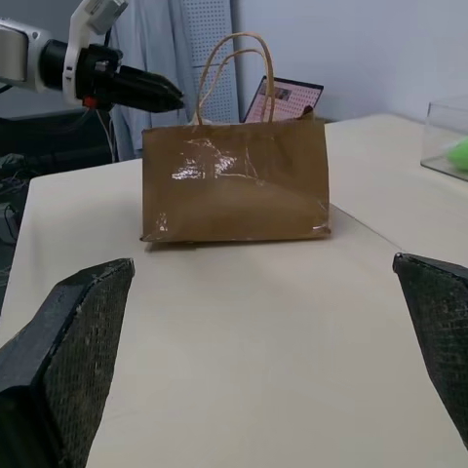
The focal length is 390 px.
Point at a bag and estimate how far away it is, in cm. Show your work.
Pixel: (248, 180)
Edges: (143, 139), (323, 135)
Size in pixels = sqrt((323 - 143)^2 + (139 - 135)^2) = 180 px
True size: about 19.1 cm
Depth = focal length * true size / size in pixels = 390 * 19.1 / 180 = 41.4 cm
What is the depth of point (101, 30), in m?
0.35
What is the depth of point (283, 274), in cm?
36.8
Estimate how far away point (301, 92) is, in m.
1.00
